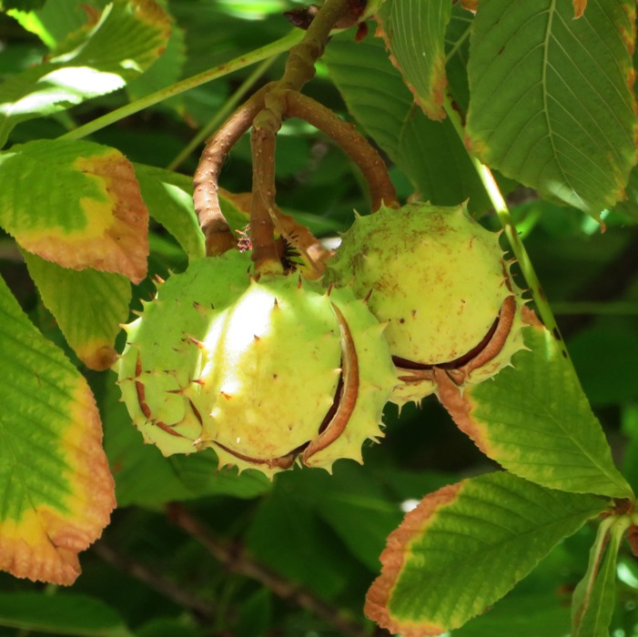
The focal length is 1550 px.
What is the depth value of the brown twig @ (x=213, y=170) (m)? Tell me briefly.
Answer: The z-distance from the camera to the brown twig @ (x=213, y=170) is 0.437 m.
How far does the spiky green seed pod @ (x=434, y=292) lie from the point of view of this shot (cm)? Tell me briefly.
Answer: The camera sees the spiky green seed pod @ (x=434, y=292) at a depth of 42.8 cm.
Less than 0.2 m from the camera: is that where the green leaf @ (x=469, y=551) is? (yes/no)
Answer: No.
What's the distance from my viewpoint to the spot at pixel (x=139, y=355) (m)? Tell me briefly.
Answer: The distance between the lens and the spot at pixel (x=139, y=355) is 0.419 m.
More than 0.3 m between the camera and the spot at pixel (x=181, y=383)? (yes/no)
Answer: Yes.
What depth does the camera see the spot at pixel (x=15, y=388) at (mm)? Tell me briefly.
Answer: Measured from the camera, the spot at pixel (x=15, y=388) is 441 mm away.
